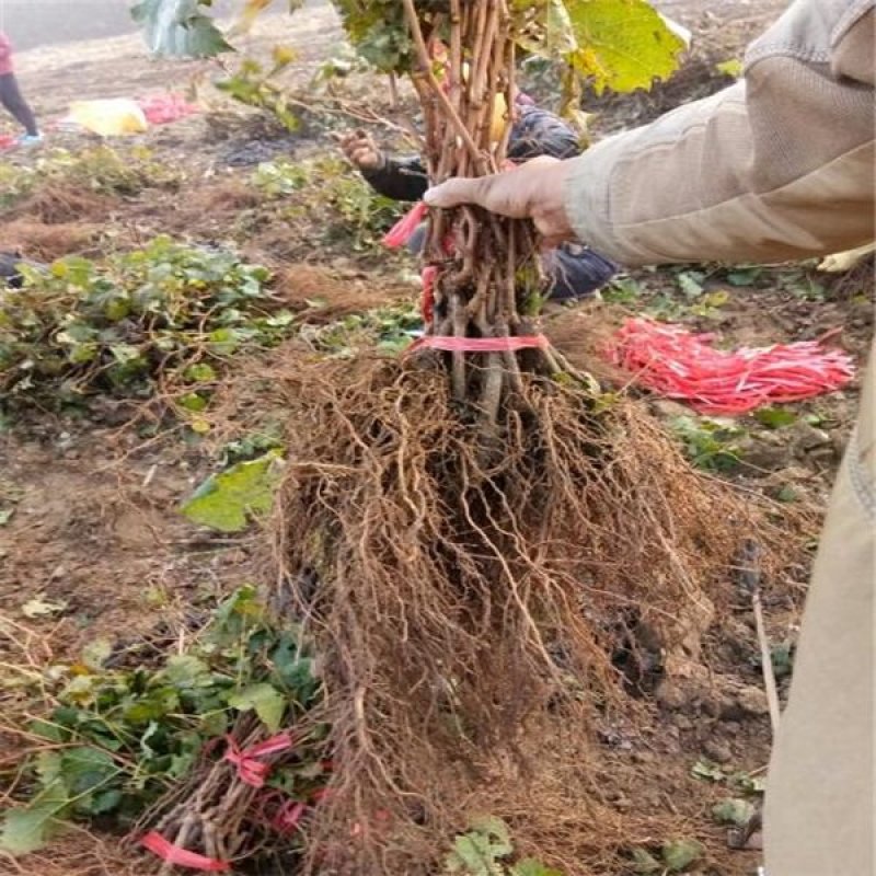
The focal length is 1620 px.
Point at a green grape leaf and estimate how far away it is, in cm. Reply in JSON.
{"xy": [235, 495], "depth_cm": 200.8}
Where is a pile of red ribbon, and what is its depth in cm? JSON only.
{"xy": [725, 369], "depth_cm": 294.7}
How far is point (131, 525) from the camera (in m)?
2.613
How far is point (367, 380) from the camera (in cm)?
194.5
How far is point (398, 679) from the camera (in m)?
1.827
